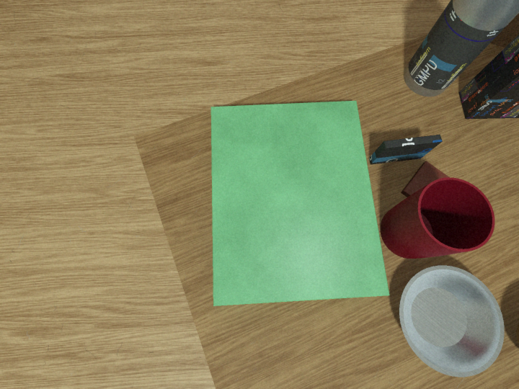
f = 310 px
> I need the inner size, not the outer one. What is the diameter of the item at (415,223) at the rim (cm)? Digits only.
6.3
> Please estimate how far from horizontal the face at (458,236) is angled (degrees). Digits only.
89
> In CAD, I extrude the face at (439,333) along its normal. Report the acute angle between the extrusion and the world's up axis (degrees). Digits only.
0
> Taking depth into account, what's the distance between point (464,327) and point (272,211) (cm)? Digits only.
23.9
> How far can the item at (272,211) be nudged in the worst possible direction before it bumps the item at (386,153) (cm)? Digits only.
1.1
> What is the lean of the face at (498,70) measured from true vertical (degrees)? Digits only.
0
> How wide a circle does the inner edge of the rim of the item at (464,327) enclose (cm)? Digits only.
9.6
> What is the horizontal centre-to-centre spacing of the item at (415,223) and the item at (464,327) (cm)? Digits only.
9.5
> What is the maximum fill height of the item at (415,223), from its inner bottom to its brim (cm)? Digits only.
9.1
